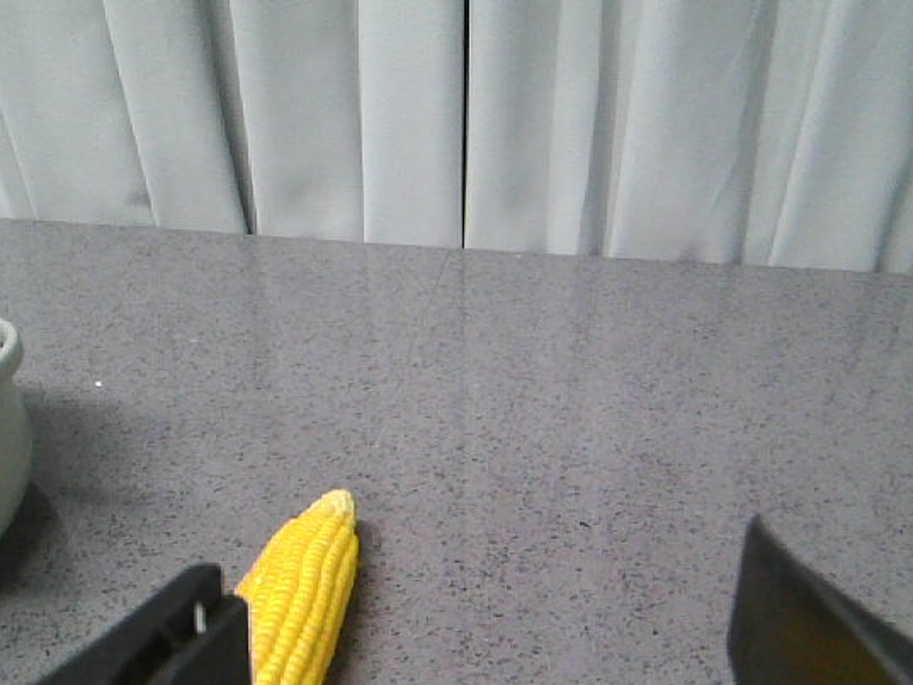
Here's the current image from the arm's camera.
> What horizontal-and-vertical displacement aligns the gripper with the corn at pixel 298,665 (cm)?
6.7 left and 13.4 down
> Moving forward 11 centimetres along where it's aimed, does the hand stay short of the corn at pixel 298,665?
Yep.
